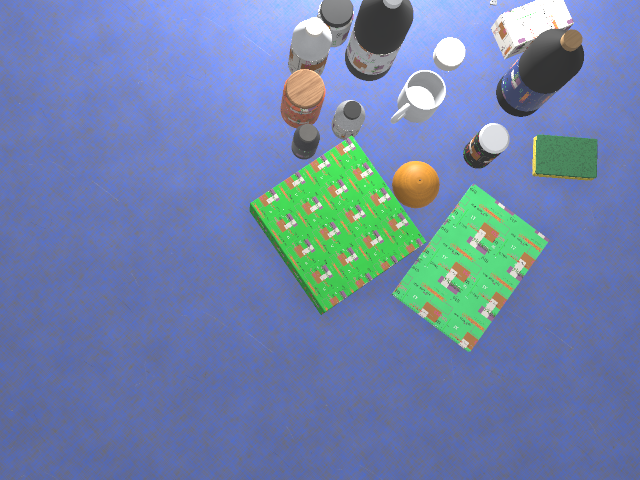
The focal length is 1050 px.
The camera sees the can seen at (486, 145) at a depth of 1.78 meters.
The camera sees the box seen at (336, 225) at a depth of 1.79 meters.
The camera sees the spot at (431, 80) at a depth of 1.86 meters.
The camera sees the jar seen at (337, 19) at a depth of 1.80 meters.
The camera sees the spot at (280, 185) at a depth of 1.79 meters.
